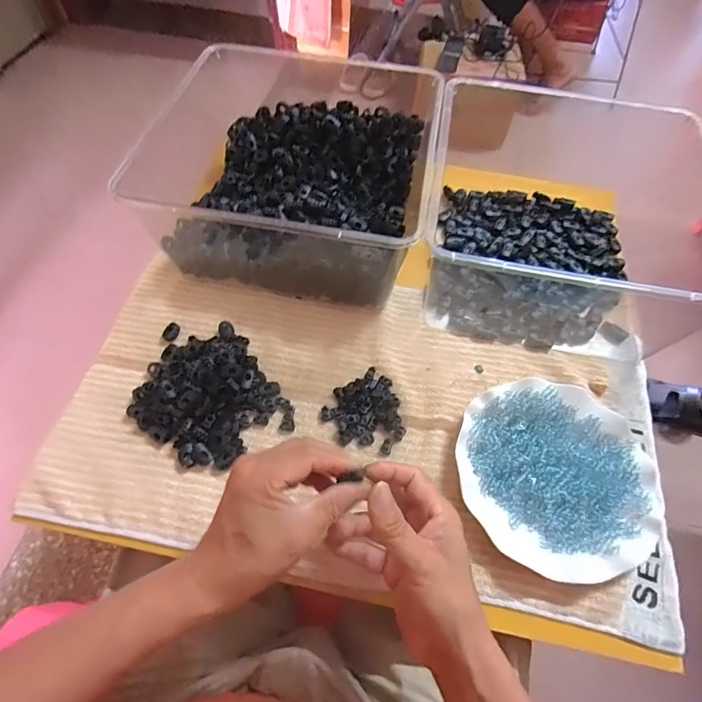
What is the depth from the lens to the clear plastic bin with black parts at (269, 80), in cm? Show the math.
Edges: (113, 175), (426, 219)
Real span parallel to the image plane: about 38.0 cm
Span in pixels = sqrt((426 - 113)^2 + (219 - 175)^2) = 316 px
Focal length: about 420 px
Distance from the camera = focal length * real span / span in pixels = 420 * 38.0 / 316 = 50.5 cm
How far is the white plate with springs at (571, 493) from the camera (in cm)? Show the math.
Edges: (458, 478), (658, 478)
Real span parallel to the image plane: about 19.2 cm
Span in pixels = 658 - 458 = 200 px
Distance from the camera = focal length * real span / span in pixels = 420 * 19.2 / 200 = 40.3 cm
